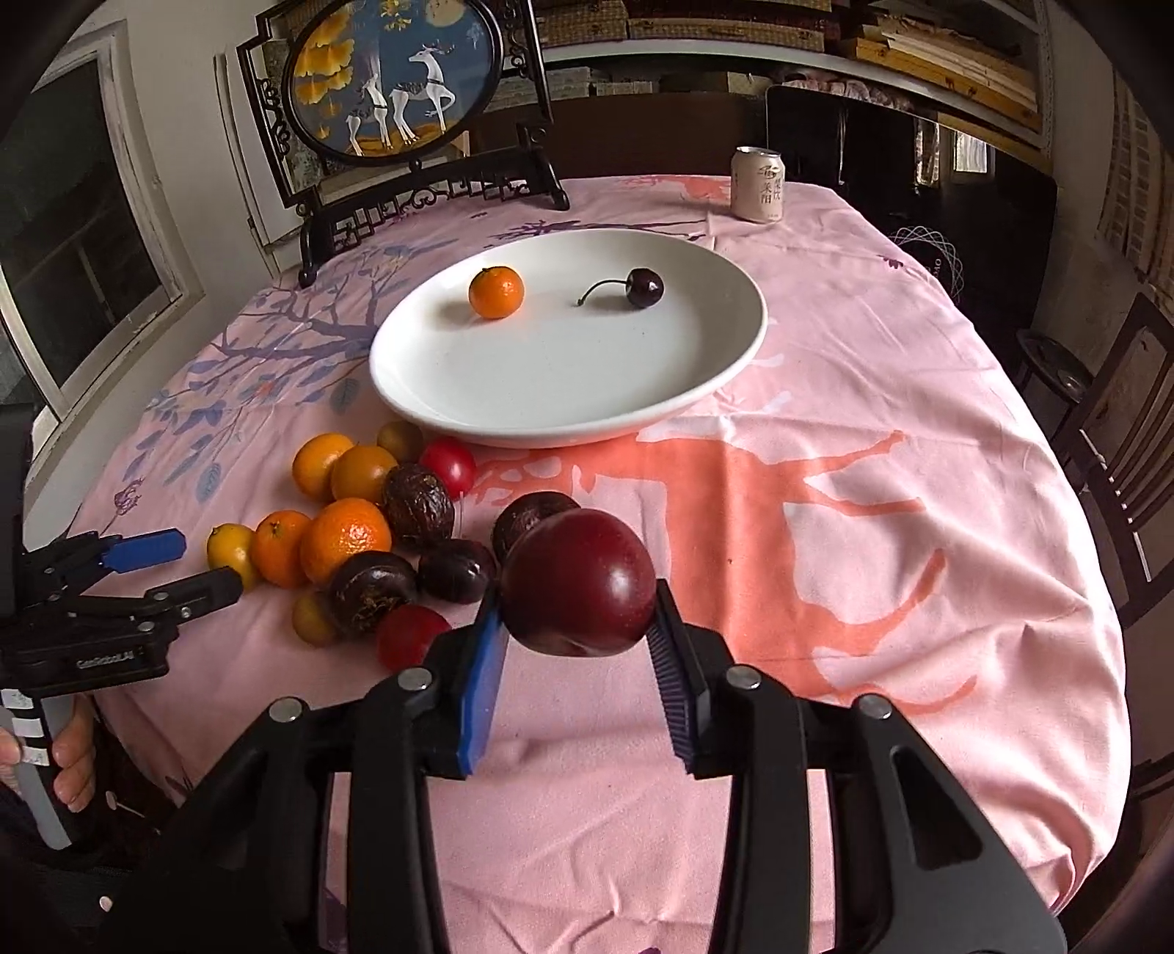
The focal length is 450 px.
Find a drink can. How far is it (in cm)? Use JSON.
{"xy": [758, 182], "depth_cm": 39.8}
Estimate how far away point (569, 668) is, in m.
0.156
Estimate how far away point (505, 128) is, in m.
1.000
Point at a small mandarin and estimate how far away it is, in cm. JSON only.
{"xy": [497, 292], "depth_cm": 29.1}
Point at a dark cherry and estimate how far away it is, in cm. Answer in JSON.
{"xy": [644, 288], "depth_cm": 28.6}
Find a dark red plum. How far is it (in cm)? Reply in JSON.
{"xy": [580, 584], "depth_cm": 9.8}
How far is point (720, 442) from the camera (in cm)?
21.6
